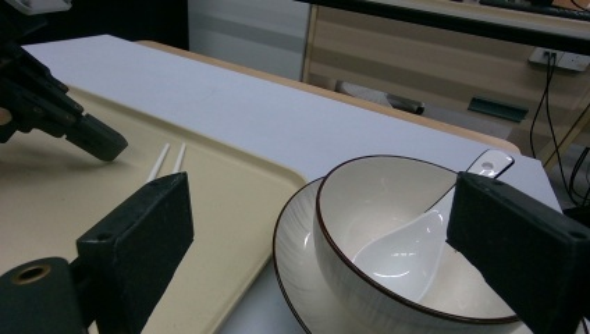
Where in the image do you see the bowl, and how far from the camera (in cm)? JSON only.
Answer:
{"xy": [376, 202], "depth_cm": 20.2}

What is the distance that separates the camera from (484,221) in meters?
0.082

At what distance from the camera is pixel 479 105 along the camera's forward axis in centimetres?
123.2

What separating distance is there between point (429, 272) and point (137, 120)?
0.323 meters

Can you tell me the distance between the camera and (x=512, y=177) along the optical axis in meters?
0.337

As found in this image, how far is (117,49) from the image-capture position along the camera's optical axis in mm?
560

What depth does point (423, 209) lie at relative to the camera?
199mm

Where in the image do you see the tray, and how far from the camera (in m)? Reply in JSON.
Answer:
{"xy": [230, 181], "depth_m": 0.269}

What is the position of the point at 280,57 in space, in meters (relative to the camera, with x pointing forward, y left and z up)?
(1.470, 0.068, 0.530)

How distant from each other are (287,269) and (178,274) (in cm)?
6.9

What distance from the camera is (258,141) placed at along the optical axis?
337 millimetres

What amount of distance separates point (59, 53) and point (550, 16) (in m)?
1.374

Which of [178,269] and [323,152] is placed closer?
[178,269]

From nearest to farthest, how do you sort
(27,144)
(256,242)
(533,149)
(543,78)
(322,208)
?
(322,208) < (256,242) < (27,144) < (543,78) < (533,149)

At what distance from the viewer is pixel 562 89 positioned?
108.4cm

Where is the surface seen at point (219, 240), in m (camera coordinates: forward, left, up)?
(0.214, 0.053, -0.052)

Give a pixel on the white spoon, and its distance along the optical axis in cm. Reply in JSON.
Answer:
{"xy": [411, 244], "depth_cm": 18.2}

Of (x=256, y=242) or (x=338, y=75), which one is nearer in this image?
(x=256, y=242)

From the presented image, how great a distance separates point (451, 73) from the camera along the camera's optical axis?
1222mm

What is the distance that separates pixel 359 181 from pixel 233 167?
0.137 meters
